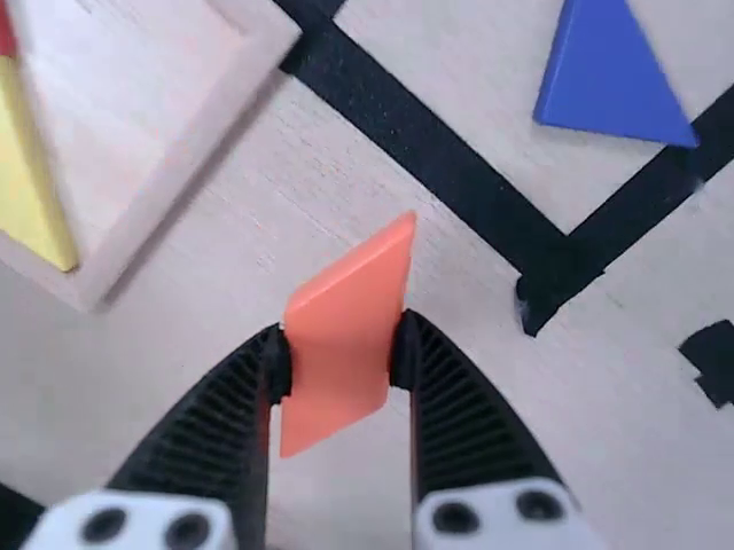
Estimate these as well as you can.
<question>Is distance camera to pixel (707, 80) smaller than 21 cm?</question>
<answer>Yes.</answer>
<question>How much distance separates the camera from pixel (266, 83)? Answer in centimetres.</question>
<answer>About 15.2 cm from the camera.</answer>
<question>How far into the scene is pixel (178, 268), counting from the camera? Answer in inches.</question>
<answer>About 7.0 in from the camera.</answer>
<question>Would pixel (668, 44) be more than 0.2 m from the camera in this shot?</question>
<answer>No.</answer>
